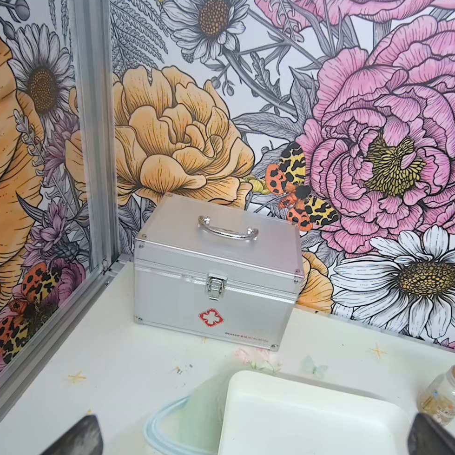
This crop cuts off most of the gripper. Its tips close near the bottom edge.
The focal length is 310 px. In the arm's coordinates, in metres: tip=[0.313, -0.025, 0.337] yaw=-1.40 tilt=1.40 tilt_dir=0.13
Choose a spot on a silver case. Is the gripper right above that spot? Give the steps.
Silver case: pixel (186, 257)
Going straight down, the gripper lands: below the picture
Error right in the picture ~ -0.067 m
Error up in the picture ~ 0.319 m
Picture right, in the arm's axes = (cos(yaw), sin(yaw)) = (cos(-1.40), sin(-1.40)) = (0.170, -0.985)
Picture up, in the arm's axes = (-sin(yaw), cos(yaw)) = (0.985, 0.170)
Move = error right * picture right + error up * picture up = -0.067 * (0.170, -0.985) + 0.319 * (0.985, 0.170) = (0.303, 0.120) m
Goal = tip + move = (0.313, -0.025) + (0.303, 0.120) = (0.616, 0.095) m
Distance to move = sqrt(0.303**2 + 0.120**2) = 0.326 m
Lined up (within 0.02 m)? 0.326 >= 0.02, so no
